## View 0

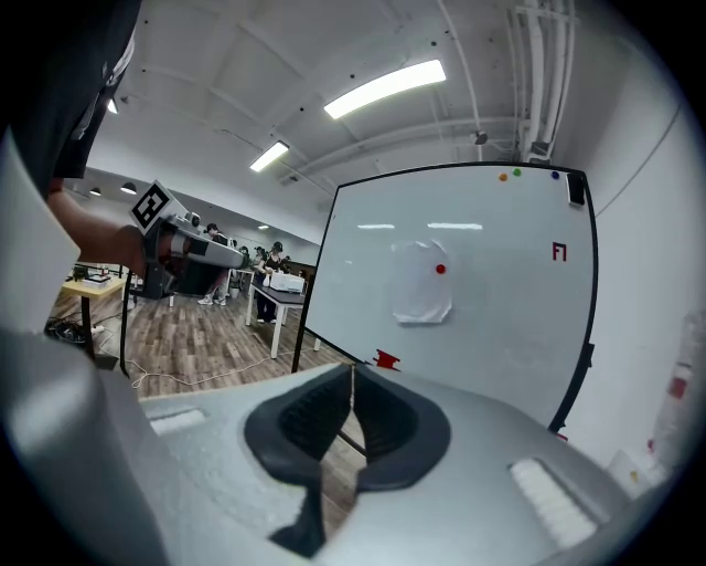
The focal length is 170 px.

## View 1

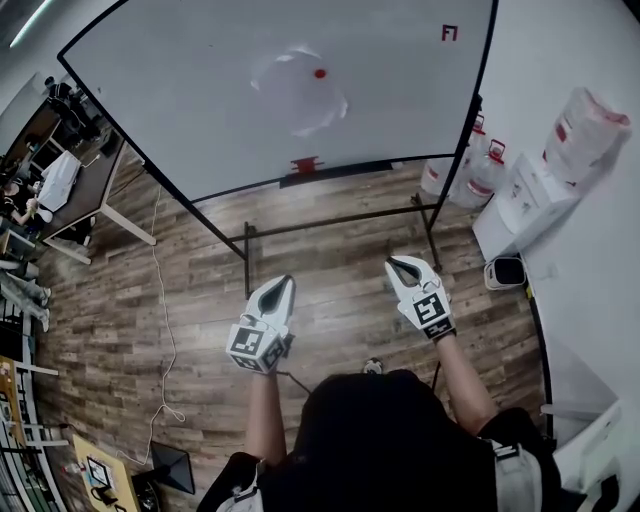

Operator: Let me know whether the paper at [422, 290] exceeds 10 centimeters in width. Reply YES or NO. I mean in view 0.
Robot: YES
